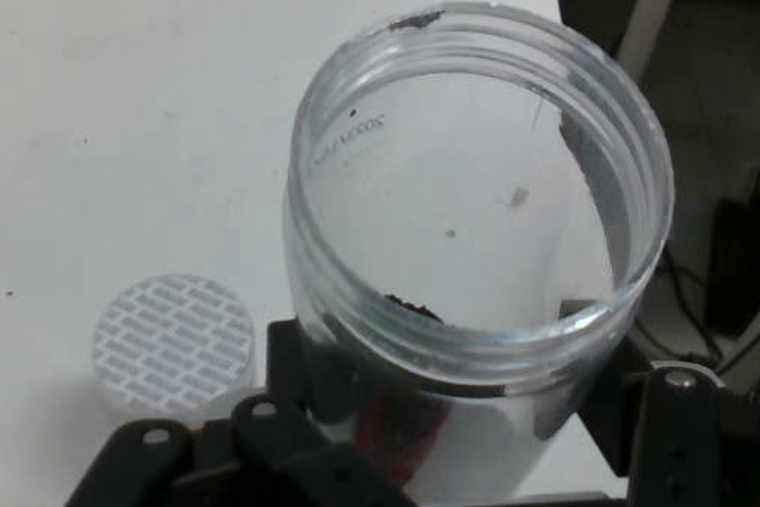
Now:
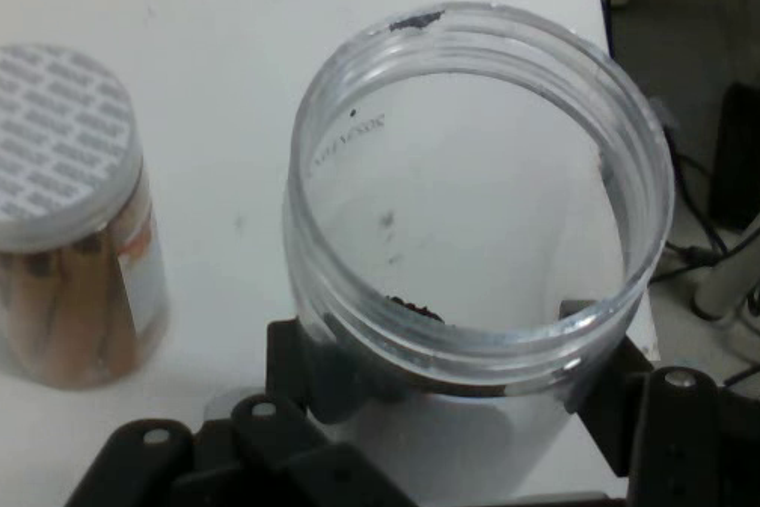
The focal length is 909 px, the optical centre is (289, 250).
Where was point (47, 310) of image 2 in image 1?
hidden
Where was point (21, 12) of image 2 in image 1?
[130, 206]
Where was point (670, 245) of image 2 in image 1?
[671, 350]
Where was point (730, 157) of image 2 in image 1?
[723, 268]
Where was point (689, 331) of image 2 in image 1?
hidden
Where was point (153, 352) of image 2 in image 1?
hidden
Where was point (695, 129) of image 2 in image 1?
[690, 241]
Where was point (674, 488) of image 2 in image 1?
on the gripper
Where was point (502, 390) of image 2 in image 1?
moved
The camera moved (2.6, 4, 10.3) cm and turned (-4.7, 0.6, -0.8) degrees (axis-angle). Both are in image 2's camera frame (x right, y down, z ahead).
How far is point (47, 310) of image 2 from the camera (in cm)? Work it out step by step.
In image 1: hidden, so can't triangulate
Estimated depth ~ 28.3 cm
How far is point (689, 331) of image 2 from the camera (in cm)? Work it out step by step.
In image 1: hidden, so can't triangulate
Estimated depth ~ 95.7 cm
